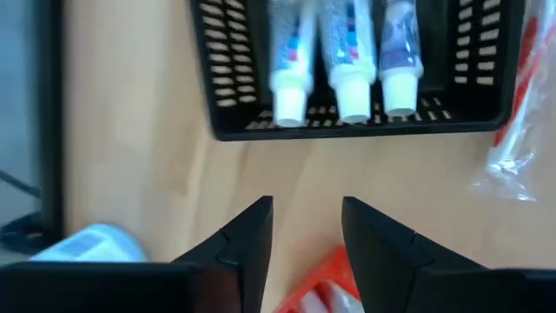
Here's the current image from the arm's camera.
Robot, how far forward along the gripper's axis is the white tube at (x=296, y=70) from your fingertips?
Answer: 2.4 in.
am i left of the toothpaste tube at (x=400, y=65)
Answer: Yes.
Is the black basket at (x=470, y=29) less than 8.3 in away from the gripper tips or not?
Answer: Yes.
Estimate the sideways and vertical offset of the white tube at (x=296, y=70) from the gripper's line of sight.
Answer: Left 0.1 in and up 1.9 in.
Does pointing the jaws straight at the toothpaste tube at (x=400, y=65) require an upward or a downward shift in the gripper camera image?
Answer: Up.
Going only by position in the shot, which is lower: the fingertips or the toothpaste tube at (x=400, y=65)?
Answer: The fingertips.
